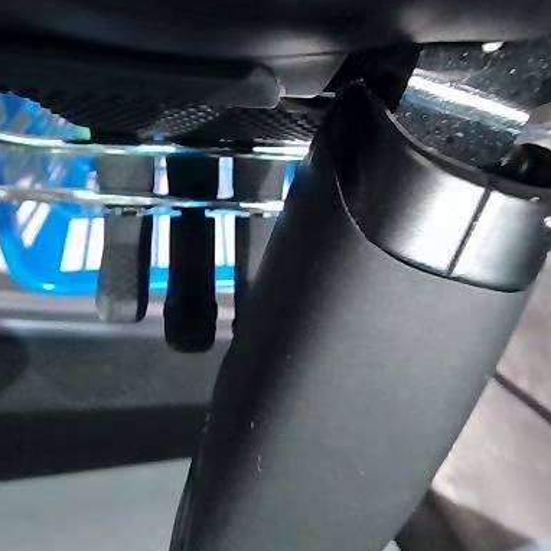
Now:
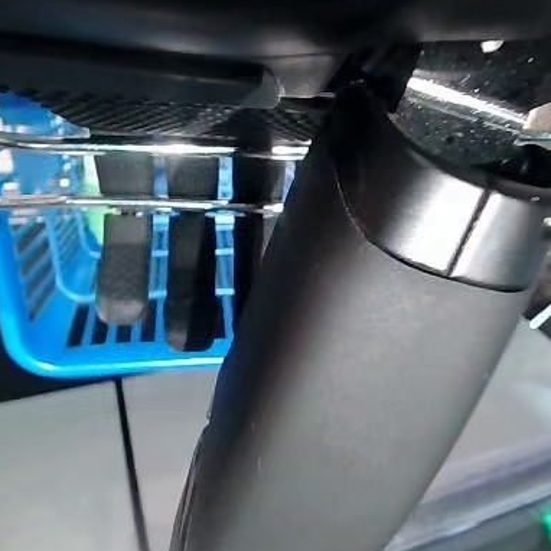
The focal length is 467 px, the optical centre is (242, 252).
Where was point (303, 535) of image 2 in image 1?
moved
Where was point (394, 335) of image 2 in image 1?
moved
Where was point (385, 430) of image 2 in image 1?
moved
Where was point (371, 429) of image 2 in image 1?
moved
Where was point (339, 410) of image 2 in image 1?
moved
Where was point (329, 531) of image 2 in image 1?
moved
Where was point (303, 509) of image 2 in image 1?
moved
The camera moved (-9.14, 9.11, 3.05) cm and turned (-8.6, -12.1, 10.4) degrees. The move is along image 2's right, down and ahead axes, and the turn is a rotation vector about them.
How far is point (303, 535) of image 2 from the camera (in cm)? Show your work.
Same point in image 1: it moved, so can't triangulate
Estimated depth ≈ 8.5 cm
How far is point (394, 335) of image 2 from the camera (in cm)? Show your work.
Same point in image 1: it moved, so can't triangulate
Estimated depth ≈ 6.8 cm
